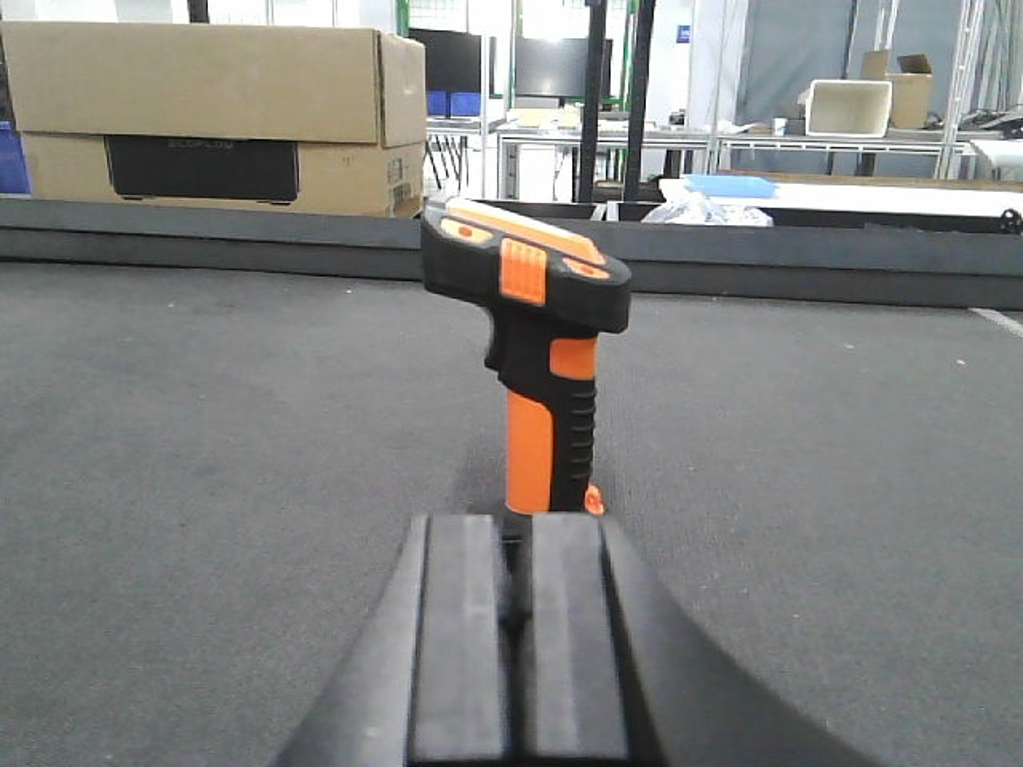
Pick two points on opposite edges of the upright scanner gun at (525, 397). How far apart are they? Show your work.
Physical size ≈ 15.0 cm
Edges: (525, 216), (525, 513)
Size in the image = 513 − 216 = 297 px
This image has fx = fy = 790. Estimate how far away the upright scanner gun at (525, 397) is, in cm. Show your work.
Depth = focal length × physical size / size in the image = 790 × 15.0 / 297 = 39.9 cm
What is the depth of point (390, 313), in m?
0.856
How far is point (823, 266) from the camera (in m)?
0.931
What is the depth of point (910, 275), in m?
0.925
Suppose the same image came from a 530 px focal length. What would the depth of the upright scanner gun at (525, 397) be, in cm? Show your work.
Depth = focal length × physical size / size in the image = 530 × 15.0 / 297 = 26.8 cm
